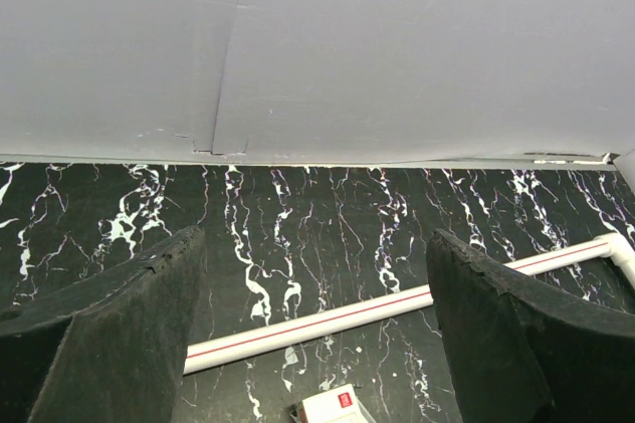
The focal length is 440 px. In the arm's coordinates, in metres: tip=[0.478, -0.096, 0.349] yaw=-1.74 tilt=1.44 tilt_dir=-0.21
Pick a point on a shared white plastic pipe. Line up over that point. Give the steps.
Shared white plastic pipe: at (224, 350)
Spot straight below the gripper: (219, 380)
Gap right in the image ≈ 0.000 m
Gap up in the image ≈ 0.026 m
Image right, in the arm's axes = (cos(yaw), sin(yaw)) = (cos(-1.74), sin(-1.74)) = (-0.168, -0.986)
Image up, in the arm's axes = (-sin(yaw), cos(yaw)) = (0.986, -0.168)
Move = gap right * image right + gap up * image up = 0.000 * (-0.168, -0.986) + 0.026 * (0.986, -0.168) = (0.026, -0.004) m
Target = tip + move = (0.478, -0.096) + (0.026, -0.004) = (0.504, -0.100) m
Length of the move = sqrt(0.026^2 + (-0.004)^2) = 0.026 m
Lined up to begin with (within 0.02 m)? 0.026 >= 0.02, so no
